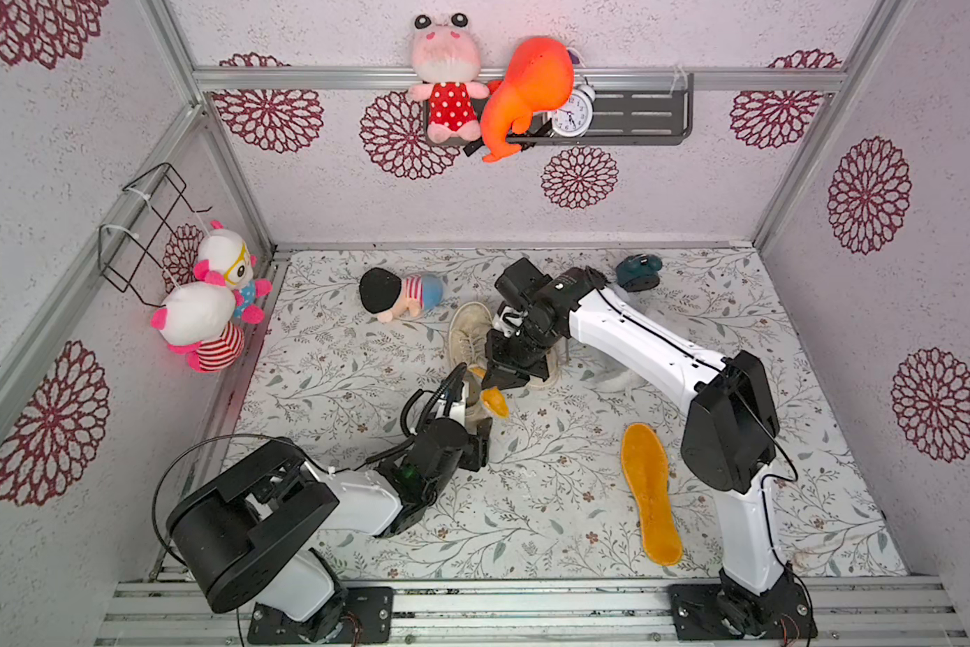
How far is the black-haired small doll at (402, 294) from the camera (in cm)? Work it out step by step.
Real size ≈ 17.3 cm
Endpoints: (359, 294), (444, 294)
Size in pixels = 444 - 359 = 85 px
Focal length ≈ 520 px
Distance from the camera = focal length * real size / size in pixels = 520 * 17.3 / 85 = 105.8 cm
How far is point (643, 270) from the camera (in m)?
1.101
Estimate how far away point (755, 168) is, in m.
1.128
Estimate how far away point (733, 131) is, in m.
1.062
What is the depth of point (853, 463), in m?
0.902
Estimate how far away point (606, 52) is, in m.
0.932
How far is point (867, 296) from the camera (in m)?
0.945
